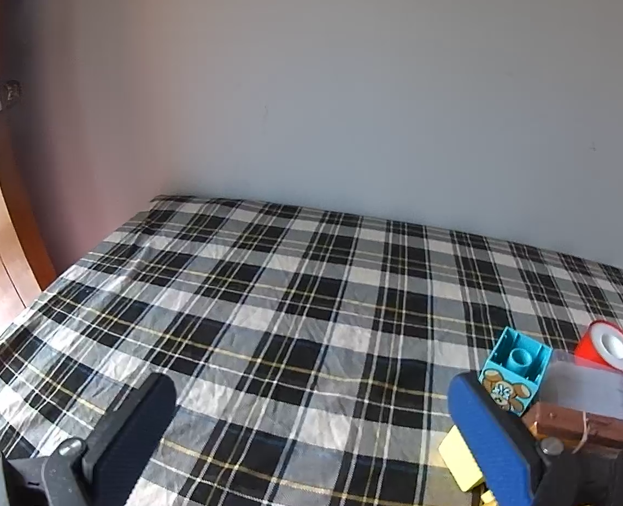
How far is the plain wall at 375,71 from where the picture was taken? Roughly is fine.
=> 11 inches
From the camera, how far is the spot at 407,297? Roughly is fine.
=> 10 inches
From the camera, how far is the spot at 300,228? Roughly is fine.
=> 13 inches
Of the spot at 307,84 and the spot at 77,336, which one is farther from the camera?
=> the spot at 307,84
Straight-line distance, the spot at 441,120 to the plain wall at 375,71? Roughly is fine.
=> 3 inches
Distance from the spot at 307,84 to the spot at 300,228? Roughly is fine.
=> 6 inches
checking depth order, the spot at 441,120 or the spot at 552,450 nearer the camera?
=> the spot at 552,450
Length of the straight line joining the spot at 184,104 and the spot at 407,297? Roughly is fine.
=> 13 inches
